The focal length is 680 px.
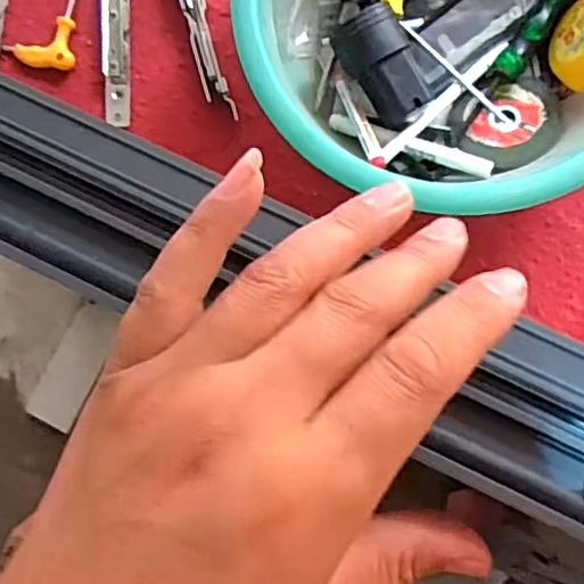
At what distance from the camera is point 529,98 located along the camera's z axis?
1.789ft

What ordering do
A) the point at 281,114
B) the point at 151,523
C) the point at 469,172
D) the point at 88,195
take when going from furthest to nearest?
the point at 469,172 → the point at 281,114 → the point at 88,195 → the point at 151,523

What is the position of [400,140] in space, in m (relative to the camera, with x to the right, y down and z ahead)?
(0.086, -0.121, 0.537)

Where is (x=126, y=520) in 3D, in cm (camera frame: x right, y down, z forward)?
(-4.3, 6.0, 17.8)

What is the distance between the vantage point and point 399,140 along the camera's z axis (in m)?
0.538

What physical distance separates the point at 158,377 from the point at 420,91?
39.9 centimetres

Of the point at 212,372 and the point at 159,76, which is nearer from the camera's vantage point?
the point at 212,372

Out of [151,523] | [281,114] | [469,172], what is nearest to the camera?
[151,523]

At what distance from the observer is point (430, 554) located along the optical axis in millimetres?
219

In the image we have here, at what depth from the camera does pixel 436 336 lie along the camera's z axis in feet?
0.625

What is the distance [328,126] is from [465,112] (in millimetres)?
111

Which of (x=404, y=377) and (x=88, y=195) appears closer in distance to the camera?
(x=404, y=377)

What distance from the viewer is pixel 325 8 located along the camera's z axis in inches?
22.50

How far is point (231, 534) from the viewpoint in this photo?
0.167 m

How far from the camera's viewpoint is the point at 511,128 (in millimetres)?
542

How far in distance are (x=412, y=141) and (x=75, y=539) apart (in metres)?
0.431

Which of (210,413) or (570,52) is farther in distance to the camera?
(570,52)

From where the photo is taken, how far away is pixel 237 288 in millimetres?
197

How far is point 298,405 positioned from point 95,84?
1.608 feet

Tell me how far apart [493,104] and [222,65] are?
22.8 cm

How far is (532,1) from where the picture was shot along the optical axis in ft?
1.786

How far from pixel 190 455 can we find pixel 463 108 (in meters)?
0.466

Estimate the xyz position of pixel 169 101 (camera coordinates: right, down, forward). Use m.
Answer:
(-0.108, -0.167, 0.585)
